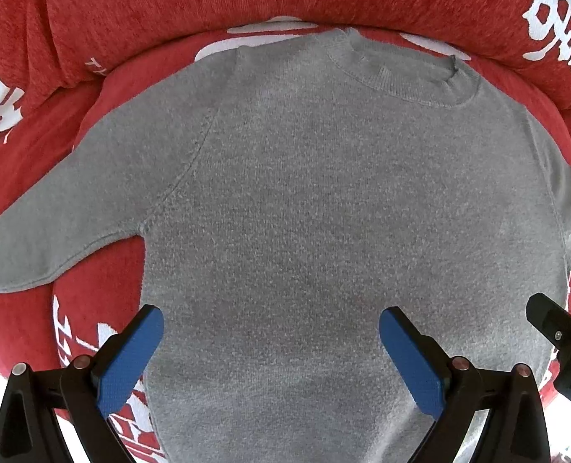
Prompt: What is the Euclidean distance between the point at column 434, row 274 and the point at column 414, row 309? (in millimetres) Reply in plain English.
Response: Straight-line distance, the point at column 434, row 274 to the point at column 414, row 309: 29 millimetres.

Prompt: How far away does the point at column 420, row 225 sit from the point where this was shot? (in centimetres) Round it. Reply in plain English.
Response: The point at column 420, row 225 appears at a camera distance of 17 centimetres.

